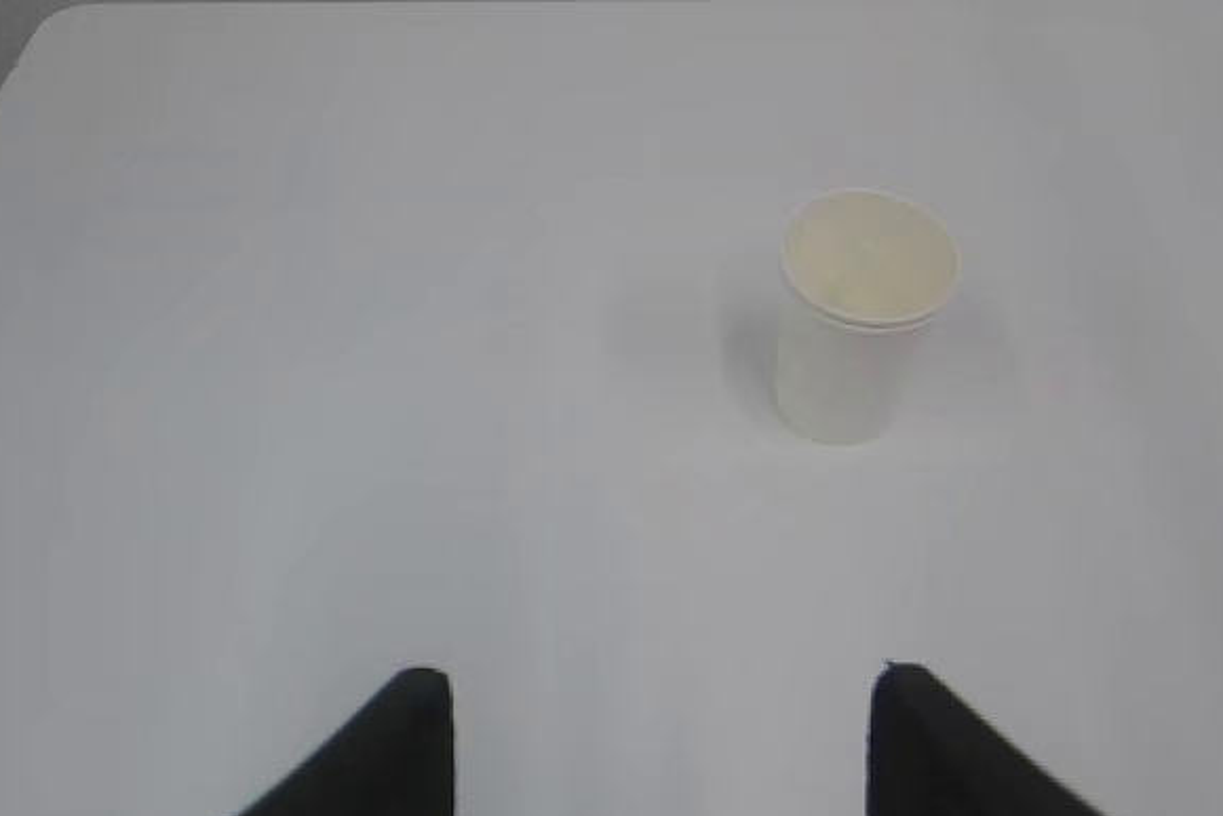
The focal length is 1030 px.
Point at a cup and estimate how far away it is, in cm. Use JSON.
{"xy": [869, 262], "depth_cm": 42.4}
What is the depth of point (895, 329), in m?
0.39
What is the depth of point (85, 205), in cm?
53.2
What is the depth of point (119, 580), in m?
0.40
